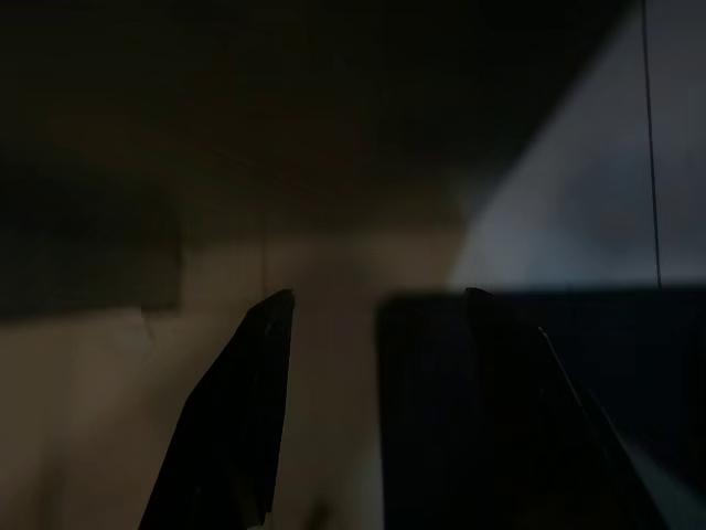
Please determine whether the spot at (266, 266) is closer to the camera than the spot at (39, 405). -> Yes.
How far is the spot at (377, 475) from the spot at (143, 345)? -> I'd say 468 millimetres.
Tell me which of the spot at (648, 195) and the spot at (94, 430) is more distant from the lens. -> The farther one is the spot at (94, 430).
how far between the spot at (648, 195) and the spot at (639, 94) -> roughly 149 millimetres
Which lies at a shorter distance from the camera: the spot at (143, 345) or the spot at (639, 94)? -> It looks like the spot at (639, 94) is nearer.
